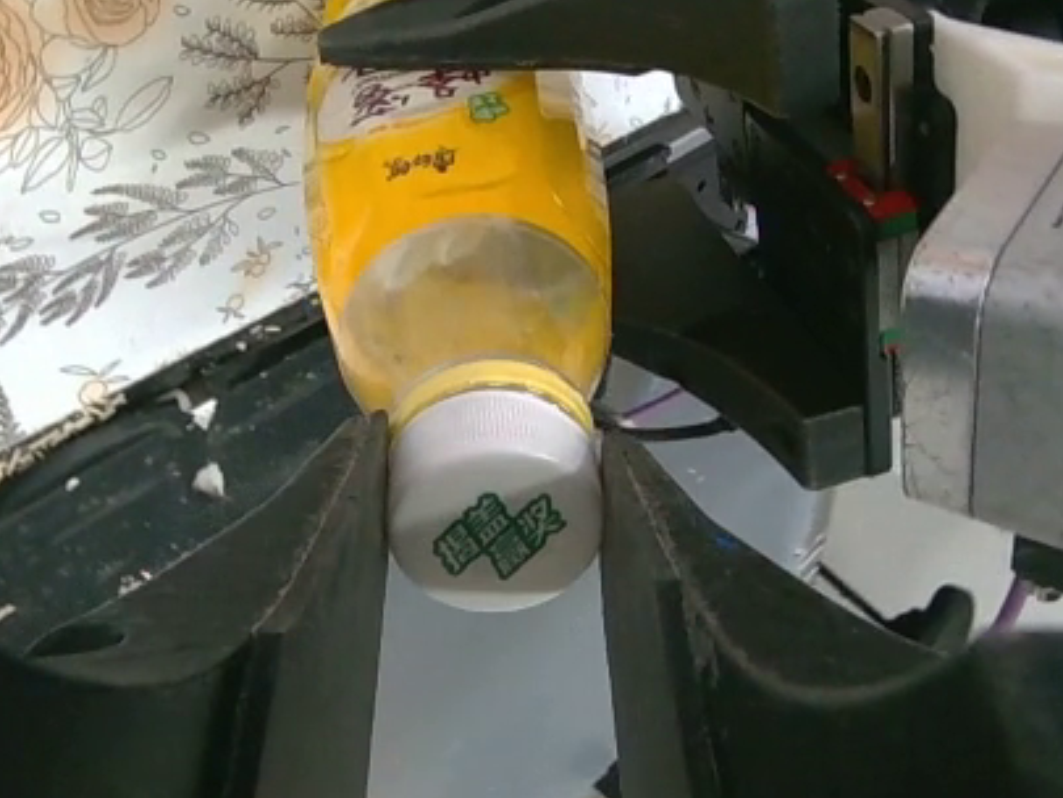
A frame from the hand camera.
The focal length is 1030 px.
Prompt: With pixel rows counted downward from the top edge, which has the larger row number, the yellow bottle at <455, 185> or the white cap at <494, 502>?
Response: the white cap

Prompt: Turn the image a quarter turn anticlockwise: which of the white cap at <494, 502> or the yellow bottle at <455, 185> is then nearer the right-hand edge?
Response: the white cap

